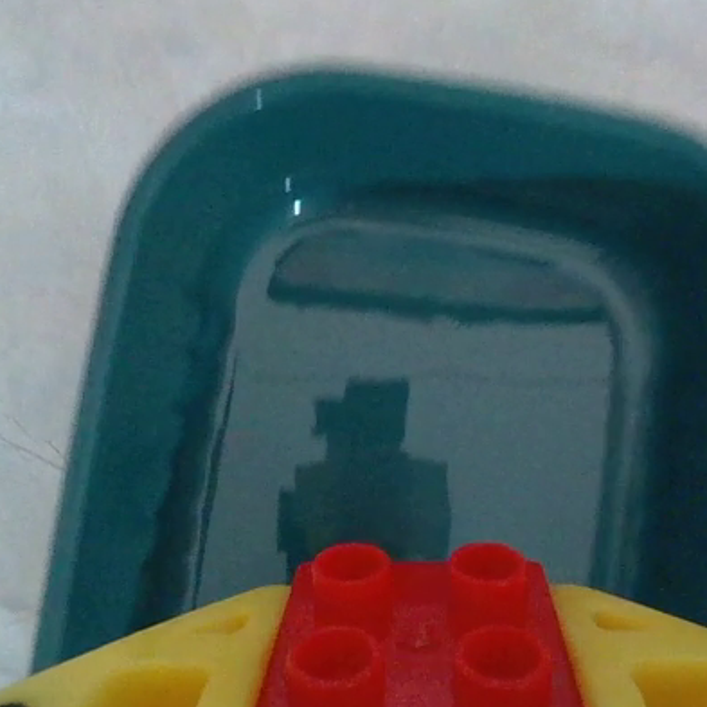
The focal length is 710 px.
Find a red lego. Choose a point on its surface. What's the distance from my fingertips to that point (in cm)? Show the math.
Where the fingertips would meet: pixel (418, 625), depth ≈ 9.3 cm
Red lego: pixel (420, 675), depth ≈ 6.8 cm
Forward = object depth − fingertip depth = 6.8 − 9.3 = -2.5 cm
Right of the fingertips ≈ 0.0 cm
Down from the fingertips ≈ -0.5 cm
Total distance = √(forward² + right² + down²) = √((-2.5)² + 0.0² + (-0.5)²) = 2.5 cm
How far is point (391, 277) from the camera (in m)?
0.22
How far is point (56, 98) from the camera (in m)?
0.22
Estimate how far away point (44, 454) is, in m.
0.21
